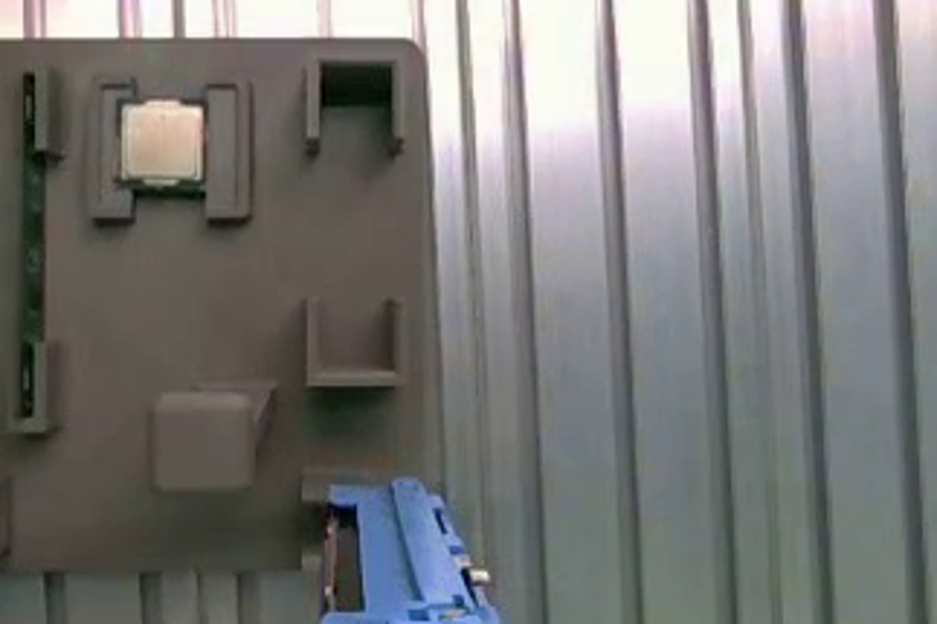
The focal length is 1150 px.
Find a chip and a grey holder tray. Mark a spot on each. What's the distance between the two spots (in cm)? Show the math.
Chip: pixel (166, 143), depth ≈ 45.6 cm
Grey holder tray: pixel (178, 309), depth ≈ 46.5 cm
Difference across the image ≈ 6.6 cm
Depth difference = 46.5 − 45.6 = 0.9 cm
Total distance = √(difference across the image² + depth difference²) = √(6.6² + 0.9²) = 6.7 cm
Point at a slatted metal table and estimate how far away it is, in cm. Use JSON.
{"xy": [813, 282], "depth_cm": 47.7}
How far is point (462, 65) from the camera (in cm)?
48.0
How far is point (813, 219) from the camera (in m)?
0.48
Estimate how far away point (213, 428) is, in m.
0.33
